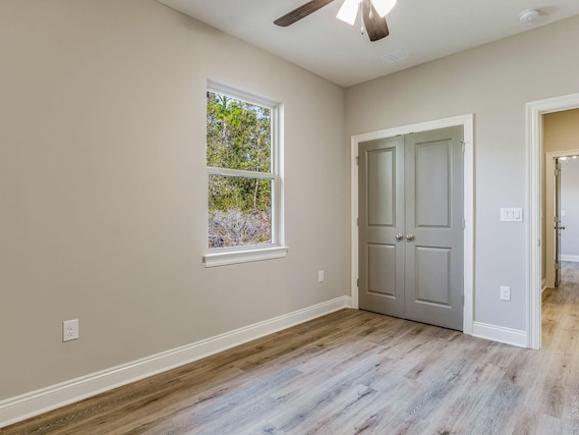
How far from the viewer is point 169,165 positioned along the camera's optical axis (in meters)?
2.59

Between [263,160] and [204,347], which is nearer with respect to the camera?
[204,347]

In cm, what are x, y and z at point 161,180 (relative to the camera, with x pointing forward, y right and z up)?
(255, -97, 28)

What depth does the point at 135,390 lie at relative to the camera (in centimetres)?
226

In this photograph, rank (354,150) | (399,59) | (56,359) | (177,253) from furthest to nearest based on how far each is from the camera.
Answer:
1. (354,150)
2. (399,59)
3. (177,253)
4. (56,359)

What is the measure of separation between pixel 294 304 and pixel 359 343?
845 millimetres

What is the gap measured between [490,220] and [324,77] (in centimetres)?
239

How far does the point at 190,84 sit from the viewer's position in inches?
107

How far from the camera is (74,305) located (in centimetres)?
215

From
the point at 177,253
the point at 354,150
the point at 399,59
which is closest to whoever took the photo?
the point at 177,253

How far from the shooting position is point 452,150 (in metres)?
3.24

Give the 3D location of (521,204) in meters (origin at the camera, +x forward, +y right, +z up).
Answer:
(2.82, 2.05, 0.12)

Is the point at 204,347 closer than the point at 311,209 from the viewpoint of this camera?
Yes

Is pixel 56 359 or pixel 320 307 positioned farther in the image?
pixel 320 307

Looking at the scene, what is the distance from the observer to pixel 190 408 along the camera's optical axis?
204 cm

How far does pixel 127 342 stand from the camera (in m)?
2.37

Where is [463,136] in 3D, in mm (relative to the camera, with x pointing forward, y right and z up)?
(3156, 1705, 797)

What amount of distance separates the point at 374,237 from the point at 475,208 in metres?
1.16

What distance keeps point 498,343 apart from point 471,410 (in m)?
1.25

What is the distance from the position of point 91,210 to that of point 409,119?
10.2 ft

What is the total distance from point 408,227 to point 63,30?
3336mm

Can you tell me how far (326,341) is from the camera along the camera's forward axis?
3.06 metres

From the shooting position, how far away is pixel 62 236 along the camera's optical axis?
2.10 meters
